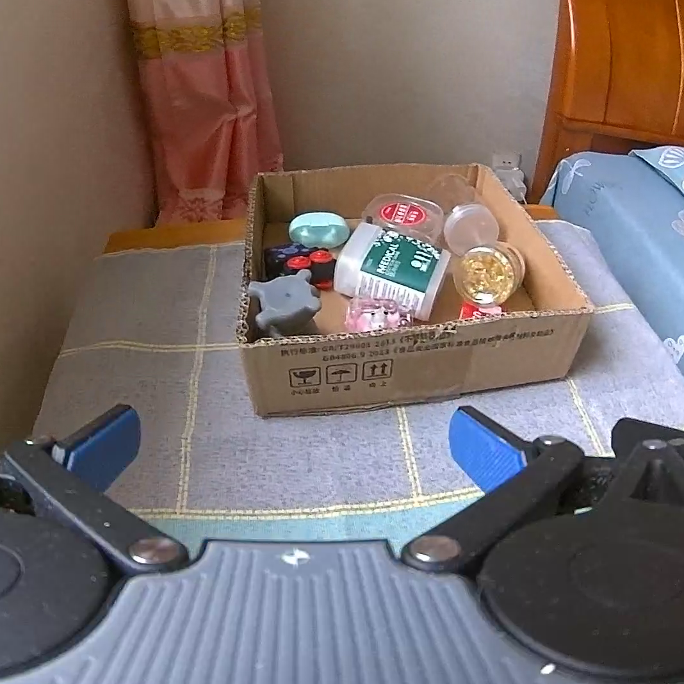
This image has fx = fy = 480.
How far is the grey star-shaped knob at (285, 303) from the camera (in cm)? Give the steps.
Physical size ≈ 4.1 cm
Opposite edges: (258, 306), (319, 300)
Apparent size = √((319 - 258)² + (306 - 300)²) = 61 px
Depth = focal length · physical size / apparent size = 480 · 4.1 / 61 = 32.3 cm
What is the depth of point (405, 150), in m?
1.187
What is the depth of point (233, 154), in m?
0.845
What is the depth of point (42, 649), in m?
0.037
